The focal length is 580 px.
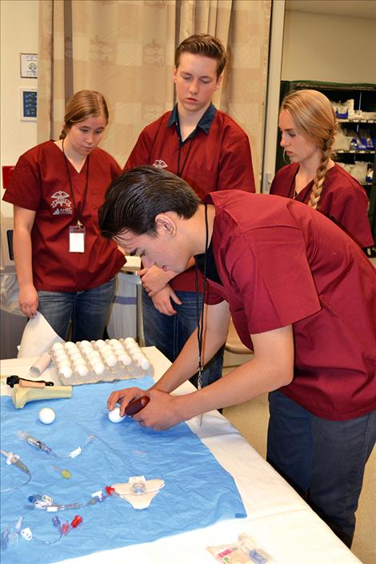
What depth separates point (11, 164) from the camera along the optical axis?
297 cm

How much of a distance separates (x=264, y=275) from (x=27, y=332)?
3.72 ft

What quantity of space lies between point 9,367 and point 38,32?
6.24 feet

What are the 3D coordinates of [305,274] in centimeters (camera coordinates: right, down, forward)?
(21, -1, 105)

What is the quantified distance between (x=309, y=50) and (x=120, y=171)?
4098 mm

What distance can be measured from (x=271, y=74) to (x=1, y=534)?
2.94m

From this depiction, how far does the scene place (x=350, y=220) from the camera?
1.84m

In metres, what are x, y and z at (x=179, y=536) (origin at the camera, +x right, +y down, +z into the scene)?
(-0.01, 0.43, 0.98)

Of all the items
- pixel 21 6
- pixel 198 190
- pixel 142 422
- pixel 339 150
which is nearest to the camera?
pixel 142 422

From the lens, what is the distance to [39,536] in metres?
0.97

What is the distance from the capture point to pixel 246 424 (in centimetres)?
271

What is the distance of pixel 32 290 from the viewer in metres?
2.03

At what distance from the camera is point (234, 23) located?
10.4 ft

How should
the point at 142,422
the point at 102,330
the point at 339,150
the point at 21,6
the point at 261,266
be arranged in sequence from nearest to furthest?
1. the point at 261,266
2. the point at 142,422
3. the point at 102,330
4. the point at 21,6
5. the point at 339,150

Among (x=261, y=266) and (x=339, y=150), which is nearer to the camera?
(x=261, y=266)

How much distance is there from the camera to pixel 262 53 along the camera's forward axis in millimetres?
3223

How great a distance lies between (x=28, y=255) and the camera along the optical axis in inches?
80.4

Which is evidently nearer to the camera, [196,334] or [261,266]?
[261,266]

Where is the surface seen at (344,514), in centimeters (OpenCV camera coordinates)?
(35, 52, 131)

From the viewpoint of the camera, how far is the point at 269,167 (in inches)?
134

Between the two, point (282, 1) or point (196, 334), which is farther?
point (282, 1)

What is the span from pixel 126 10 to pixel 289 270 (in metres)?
2.40

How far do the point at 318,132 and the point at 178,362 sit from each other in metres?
0.97
